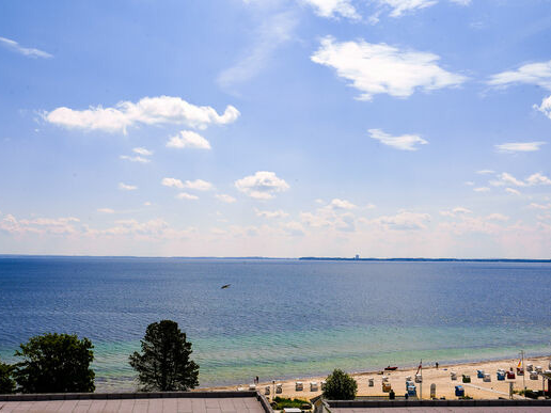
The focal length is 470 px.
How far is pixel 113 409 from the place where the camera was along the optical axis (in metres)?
27.1

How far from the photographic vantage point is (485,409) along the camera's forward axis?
29.0 meters

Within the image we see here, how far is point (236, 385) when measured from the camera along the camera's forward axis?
2445 inches

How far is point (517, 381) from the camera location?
64.0 metres

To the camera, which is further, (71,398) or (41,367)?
(41,367)

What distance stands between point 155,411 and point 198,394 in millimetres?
3500

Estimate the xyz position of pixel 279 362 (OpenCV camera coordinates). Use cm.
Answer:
(58, 2550, 7611)

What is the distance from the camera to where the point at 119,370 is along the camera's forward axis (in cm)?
6723

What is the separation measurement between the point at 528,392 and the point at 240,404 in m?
41.6

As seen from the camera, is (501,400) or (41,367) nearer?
(501,400)

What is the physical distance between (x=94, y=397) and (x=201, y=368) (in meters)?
44.4

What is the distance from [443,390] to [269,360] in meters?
28.8

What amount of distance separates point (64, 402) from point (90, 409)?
212 cm

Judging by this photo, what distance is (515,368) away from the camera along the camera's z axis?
70627mm

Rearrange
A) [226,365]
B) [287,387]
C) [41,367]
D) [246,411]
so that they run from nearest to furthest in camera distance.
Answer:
[246,411]
[41,367]
[287,387]
[226,365]

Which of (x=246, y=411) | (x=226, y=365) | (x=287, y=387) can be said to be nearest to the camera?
(x=246, y=411)

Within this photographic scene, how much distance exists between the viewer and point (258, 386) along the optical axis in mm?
59254

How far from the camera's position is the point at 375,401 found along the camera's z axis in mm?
28791

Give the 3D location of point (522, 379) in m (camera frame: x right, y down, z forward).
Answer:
(33.99, 23.90, 64.85)

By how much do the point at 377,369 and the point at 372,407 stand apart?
48.1m

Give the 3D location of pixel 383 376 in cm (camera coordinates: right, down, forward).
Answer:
(1555, 2450, 6742)

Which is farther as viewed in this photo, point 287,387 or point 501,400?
point 287,387

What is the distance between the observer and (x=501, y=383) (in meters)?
62.2
